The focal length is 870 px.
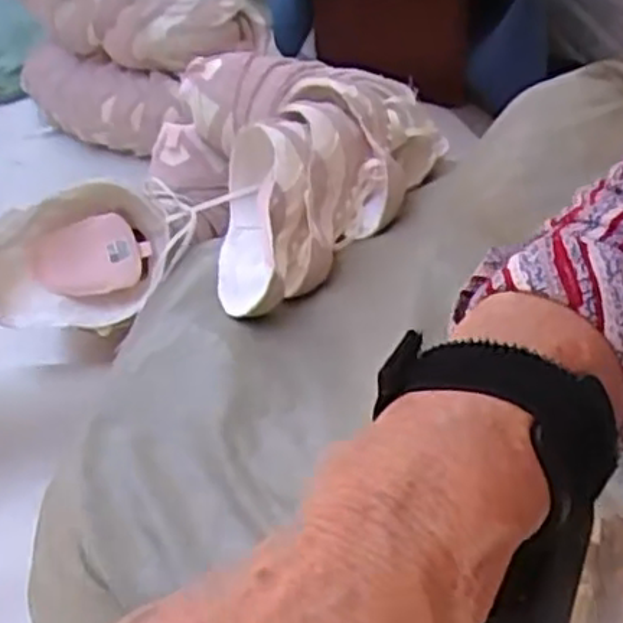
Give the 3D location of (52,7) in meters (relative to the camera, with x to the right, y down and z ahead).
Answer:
(-0.443, -0.519, 1.448)

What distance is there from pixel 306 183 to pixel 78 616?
416mm

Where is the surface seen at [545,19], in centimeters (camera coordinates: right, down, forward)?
(39.5, -49.2, 145.6)

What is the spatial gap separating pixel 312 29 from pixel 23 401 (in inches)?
37.05

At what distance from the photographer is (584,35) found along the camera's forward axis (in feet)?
4.970

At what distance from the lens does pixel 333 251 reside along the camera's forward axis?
831 mm

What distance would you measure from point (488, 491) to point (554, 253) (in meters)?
0.092

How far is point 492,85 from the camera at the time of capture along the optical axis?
60.74 inches

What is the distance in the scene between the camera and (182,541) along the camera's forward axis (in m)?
0.603

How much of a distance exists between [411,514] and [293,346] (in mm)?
538

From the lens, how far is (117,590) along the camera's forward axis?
0.581 metres

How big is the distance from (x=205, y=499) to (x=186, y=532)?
28 millimetres

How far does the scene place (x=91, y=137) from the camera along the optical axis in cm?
149.3

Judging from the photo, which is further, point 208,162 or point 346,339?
point 208,162

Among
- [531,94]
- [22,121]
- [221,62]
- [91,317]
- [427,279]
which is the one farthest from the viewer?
[22,121]

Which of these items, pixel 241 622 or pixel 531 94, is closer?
pixel 241 622

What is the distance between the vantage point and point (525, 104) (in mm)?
750

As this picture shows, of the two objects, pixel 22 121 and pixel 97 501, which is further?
pixel 22 121

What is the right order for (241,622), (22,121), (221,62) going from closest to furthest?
1. (241,622)
2. (221,62)
3. (22,121)

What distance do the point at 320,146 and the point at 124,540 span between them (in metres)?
0.411

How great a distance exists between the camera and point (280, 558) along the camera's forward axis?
0.197 m

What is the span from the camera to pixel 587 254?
267 mm

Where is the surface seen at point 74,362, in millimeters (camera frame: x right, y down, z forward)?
(-270, 58, 978)
